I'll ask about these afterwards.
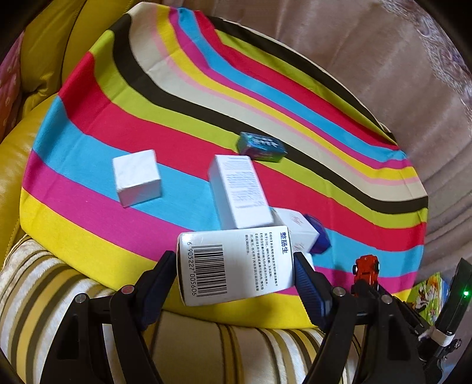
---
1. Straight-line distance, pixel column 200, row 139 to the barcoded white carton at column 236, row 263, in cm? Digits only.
20.1
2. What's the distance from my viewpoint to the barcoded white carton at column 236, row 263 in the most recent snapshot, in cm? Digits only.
9.3
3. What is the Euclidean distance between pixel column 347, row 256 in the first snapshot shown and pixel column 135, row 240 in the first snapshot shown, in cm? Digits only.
30.5
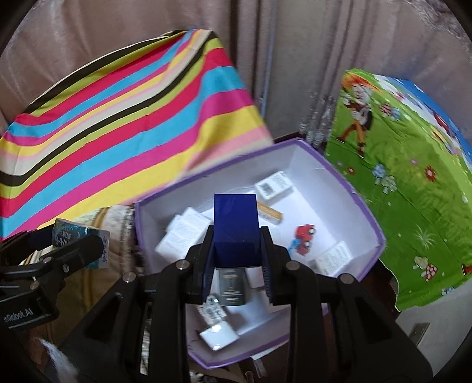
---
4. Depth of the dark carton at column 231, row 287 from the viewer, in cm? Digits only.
23.8
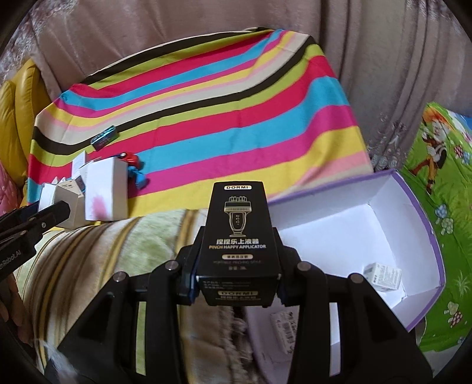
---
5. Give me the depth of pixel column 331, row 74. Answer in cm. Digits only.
26.9
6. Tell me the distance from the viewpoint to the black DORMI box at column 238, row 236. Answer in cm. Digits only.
8.9
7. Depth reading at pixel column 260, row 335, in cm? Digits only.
19.5
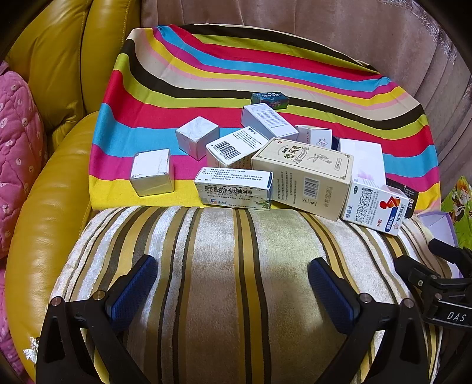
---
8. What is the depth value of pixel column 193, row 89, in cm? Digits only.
33.9
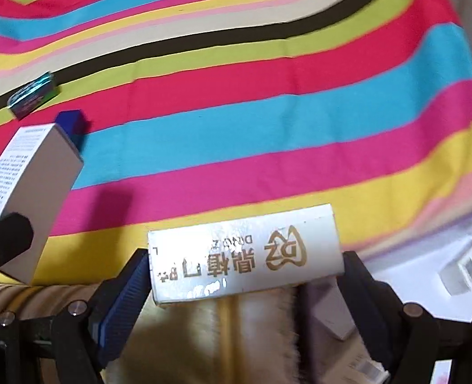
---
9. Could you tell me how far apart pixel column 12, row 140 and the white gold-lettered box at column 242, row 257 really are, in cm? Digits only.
14.7
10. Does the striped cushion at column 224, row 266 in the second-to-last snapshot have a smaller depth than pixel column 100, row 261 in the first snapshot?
yes
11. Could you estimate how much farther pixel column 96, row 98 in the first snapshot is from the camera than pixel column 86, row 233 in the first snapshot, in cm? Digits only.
3.5
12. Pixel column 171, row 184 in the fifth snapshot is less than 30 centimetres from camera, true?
yes
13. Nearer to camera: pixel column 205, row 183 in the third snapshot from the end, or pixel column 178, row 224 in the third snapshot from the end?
pixel column 178, row 224 in the third snapshot from the end
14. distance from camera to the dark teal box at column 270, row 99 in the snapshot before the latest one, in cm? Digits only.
29.3
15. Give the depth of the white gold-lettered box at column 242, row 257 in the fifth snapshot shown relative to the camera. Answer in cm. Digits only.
10.4
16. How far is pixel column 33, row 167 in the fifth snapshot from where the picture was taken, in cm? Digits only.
11.0
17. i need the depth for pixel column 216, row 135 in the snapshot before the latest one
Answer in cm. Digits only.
23.2
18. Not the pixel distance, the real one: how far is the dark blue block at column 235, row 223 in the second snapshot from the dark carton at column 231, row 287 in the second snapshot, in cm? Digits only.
18.6
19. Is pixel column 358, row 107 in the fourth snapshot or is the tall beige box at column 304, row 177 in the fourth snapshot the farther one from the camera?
pixel column 358, row 107 in the fourth snapshot
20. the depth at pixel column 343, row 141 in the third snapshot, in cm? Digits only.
25.0
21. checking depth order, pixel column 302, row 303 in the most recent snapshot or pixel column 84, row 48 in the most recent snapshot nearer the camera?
pixel column 302, row 303 in the most recent snapshot
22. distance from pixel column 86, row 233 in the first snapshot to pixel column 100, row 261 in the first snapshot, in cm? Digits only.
3.2
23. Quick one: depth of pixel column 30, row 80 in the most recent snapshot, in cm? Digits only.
32.3
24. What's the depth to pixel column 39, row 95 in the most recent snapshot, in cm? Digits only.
27.1
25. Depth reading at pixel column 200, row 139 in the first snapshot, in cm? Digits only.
24.5
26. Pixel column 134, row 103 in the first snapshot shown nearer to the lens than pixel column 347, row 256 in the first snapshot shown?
yes
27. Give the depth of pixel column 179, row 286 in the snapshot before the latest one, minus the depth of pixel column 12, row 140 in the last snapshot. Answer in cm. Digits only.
-2.3
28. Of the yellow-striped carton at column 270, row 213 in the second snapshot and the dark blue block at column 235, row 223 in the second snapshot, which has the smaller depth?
dark blue block
